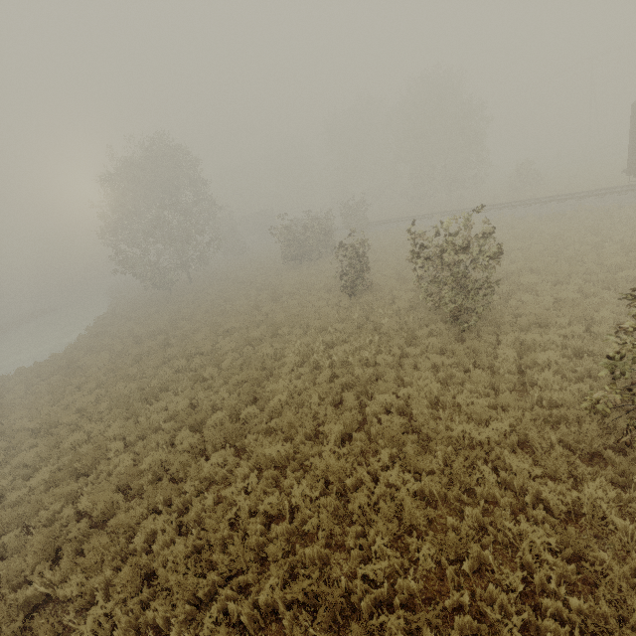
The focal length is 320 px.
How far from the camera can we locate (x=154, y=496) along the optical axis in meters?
7.69

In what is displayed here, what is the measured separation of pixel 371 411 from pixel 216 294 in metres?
20.2

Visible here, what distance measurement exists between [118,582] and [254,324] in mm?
11947

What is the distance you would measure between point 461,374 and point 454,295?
285 cm

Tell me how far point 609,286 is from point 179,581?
48.1 feet

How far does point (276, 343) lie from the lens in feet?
44.5

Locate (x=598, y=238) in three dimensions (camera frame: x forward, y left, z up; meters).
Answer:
(14.42, -12.73, 3.63)

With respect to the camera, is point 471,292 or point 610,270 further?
point 610,270

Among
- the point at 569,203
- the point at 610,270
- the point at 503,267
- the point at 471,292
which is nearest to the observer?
the point at 471,292

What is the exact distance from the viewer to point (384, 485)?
6387 millimetres

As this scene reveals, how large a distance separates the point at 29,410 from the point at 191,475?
1302 cm

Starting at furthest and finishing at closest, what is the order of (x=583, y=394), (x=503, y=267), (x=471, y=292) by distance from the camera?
1. (x=503, y=267)
2. (x=471, y=292)
3. (x=583, y=394)

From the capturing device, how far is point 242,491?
266 inches

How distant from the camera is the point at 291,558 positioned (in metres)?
5.65

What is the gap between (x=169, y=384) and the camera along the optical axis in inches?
529

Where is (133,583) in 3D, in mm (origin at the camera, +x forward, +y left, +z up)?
(5891, 3415, -4924)

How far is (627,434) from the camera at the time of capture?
5.35 metres

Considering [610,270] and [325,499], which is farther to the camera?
[610,270]

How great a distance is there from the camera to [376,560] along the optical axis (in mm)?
5184

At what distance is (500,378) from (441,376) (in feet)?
4.89

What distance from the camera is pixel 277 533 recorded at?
19.9 ft

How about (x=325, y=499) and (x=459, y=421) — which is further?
(x=459, y=421)

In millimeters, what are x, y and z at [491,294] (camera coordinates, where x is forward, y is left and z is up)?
(10031, -5470, 737)
